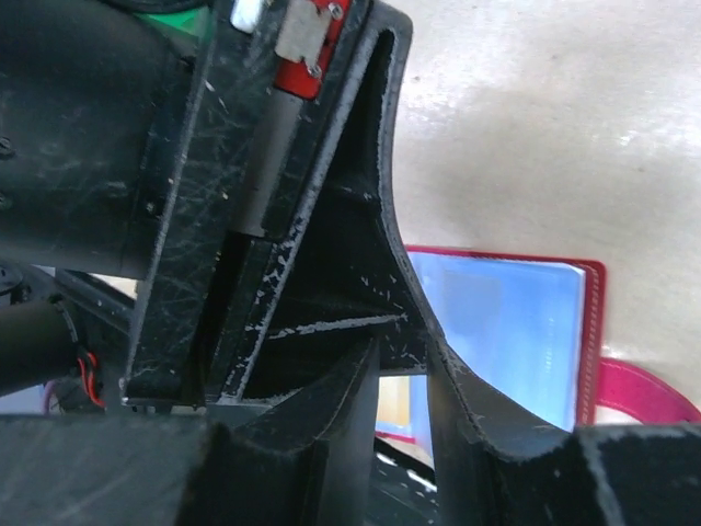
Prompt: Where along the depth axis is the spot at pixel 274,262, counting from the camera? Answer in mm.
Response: about 103 millimeters

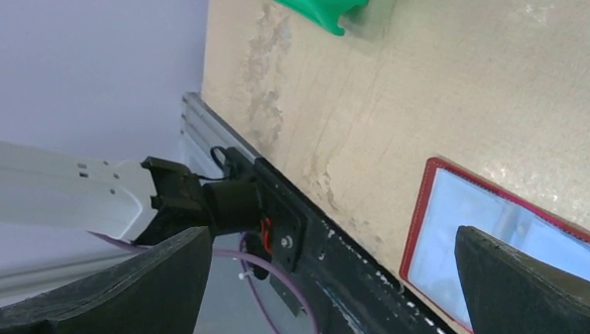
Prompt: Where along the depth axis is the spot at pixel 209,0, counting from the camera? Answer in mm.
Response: about 640 millimeters

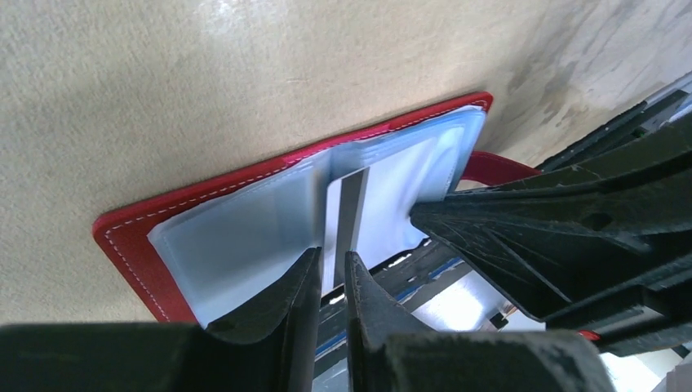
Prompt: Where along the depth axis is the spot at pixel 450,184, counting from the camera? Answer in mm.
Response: about 179 millimeters

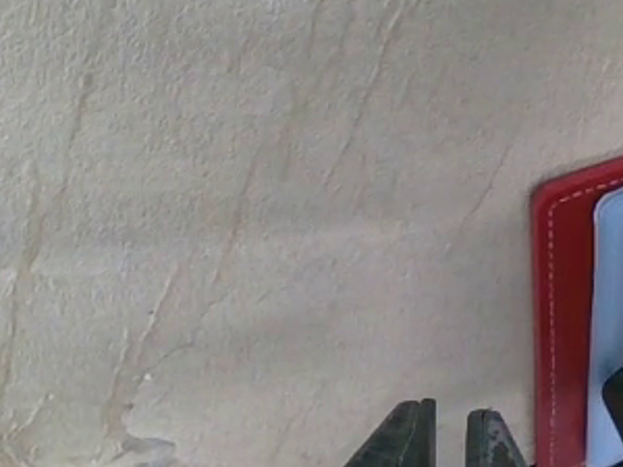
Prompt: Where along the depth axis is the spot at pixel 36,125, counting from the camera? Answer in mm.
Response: about 149 millimeters

